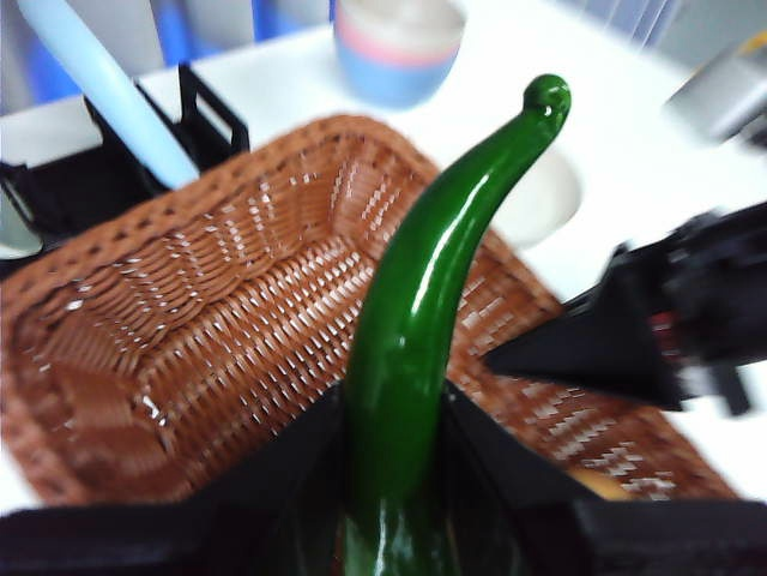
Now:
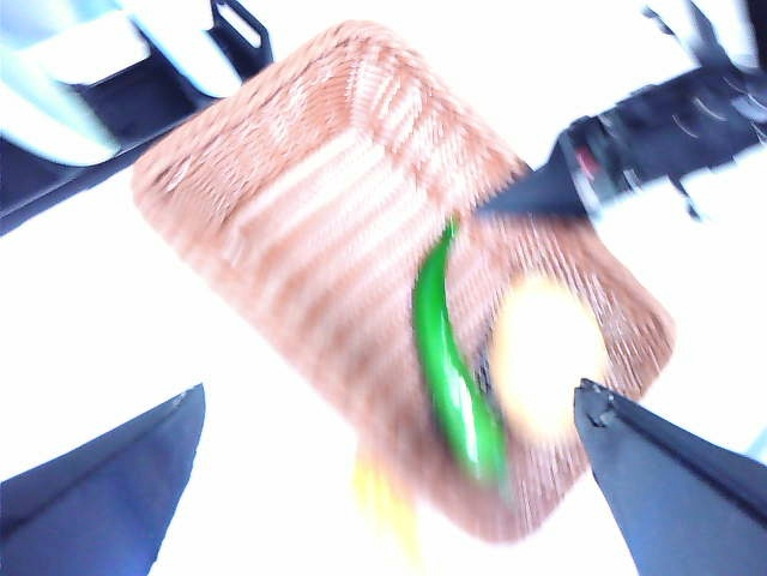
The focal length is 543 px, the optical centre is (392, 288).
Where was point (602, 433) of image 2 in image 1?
moved
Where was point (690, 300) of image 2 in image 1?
hidden
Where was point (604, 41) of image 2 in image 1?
[592, 179]
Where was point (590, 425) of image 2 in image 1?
moved
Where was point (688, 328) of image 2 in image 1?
hidden
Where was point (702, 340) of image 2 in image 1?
hidden
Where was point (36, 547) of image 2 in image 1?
on the gripper
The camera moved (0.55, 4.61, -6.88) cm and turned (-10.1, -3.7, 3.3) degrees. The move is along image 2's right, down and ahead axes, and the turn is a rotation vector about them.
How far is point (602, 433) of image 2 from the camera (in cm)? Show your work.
Same point in image 1: it moved, so can't triangulate
Estimated depth ~ 11.5 cm
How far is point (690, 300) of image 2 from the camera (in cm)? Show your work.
Same point in image 1: hidden, so can't triangulate
Estimated depth ~ 50.0 cm
